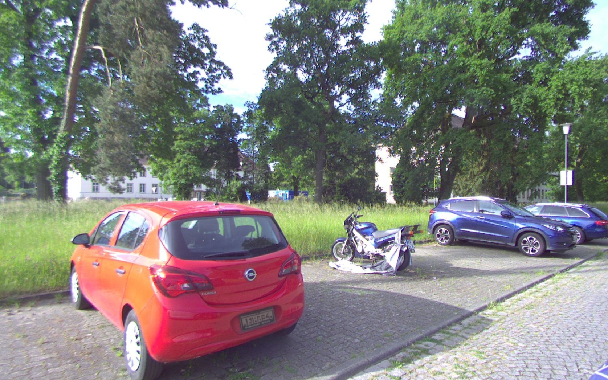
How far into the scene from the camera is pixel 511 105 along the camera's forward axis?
2989 centimetres

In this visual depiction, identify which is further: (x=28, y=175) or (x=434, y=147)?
(x=434, y=147)

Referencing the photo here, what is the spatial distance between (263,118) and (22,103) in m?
15.2

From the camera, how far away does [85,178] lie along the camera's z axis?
26166 millimetres

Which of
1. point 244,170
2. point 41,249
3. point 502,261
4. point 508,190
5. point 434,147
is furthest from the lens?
point 244,170

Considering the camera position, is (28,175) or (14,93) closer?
(14,93)

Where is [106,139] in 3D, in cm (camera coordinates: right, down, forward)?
(-1035, -255, 1933)

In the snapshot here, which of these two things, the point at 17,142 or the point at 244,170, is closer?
the point at 17,142

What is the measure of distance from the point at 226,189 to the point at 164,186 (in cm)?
861

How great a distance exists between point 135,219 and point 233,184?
146 feet

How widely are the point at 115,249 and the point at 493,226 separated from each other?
33.4 ft

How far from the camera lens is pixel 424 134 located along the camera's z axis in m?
35.0

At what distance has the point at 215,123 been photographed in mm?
51182

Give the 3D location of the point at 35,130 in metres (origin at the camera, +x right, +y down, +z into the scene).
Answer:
(-17.75, -3.79, 24.54)

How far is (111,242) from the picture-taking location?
3.99 meters

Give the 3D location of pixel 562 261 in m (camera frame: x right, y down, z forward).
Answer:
(6.46, 1.73, 8.77)

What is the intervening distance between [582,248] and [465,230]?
3996mm

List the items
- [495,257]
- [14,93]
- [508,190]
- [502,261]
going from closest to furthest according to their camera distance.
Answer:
[502,261] < [495,257] < [14,93] < [508,190]

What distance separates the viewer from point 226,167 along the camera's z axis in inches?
1973

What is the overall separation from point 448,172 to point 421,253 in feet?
82.8

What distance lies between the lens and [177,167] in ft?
162

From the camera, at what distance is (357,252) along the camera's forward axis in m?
7.97

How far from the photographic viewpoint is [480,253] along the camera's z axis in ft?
32.2
